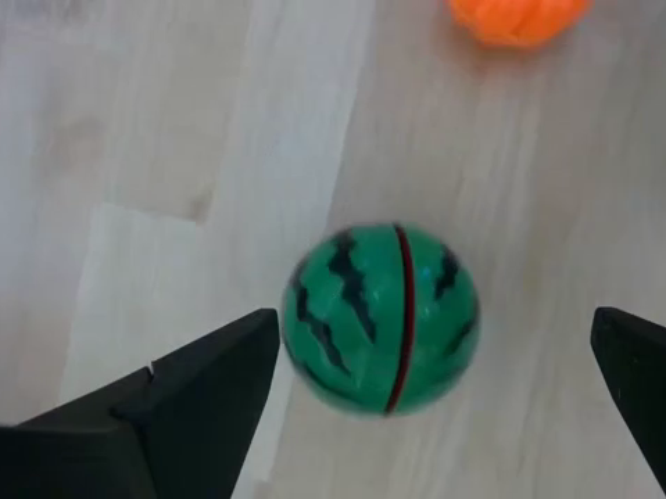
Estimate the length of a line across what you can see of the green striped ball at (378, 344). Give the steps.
Actual size: about 5.5 cm
Edge pixels: (378, 225), (378, 415)
Apparent size = 415 - 225 = 190 px
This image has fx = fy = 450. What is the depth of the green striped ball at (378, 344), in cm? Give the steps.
Distance from the camera = focal length * actual size / apparent size = 450 * 5.5 / 190 = 13.0 cm
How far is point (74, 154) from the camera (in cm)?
17.9
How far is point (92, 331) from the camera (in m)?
0.18
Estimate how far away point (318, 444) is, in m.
0.18
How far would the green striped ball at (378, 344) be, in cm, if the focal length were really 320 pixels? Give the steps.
Distance from the camera = focal length * actual size / apparent size = 320 * 5.5 / 190 = 9.3 cm
